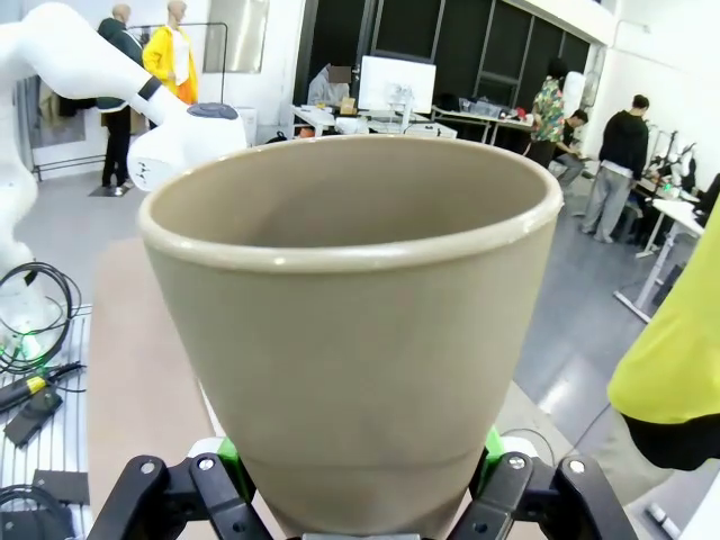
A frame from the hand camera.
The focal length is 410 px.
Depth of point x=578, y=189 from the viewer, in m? 5.31
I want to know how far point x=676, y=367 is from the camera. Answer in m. 0.53
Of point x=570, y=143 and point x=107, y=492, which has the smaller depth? point x=107, y=492
